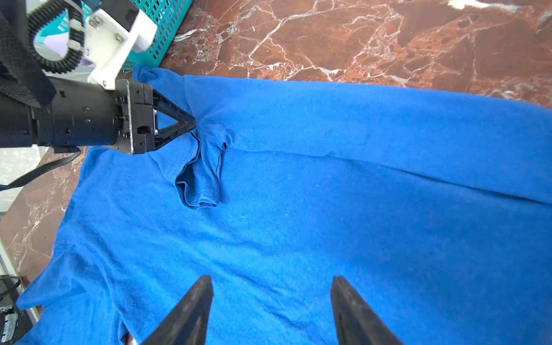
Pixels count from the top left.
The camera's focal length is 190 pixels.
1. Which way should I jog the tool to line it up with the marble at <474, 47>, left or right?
right
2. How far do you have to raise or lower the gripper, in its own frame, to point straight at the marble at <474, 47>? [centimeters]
10.7 up
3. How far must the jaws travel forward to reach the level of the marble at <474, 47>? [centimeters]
18.1
